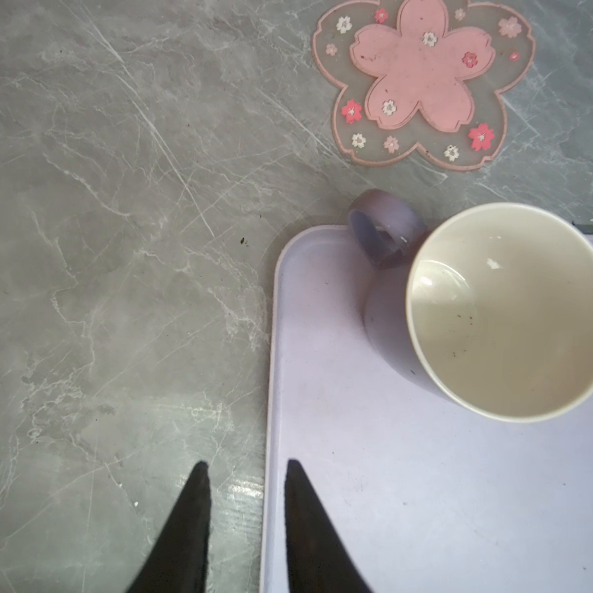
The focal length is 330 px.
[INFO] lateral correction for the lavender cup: right
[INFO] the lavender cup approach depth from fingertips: 0.11 m
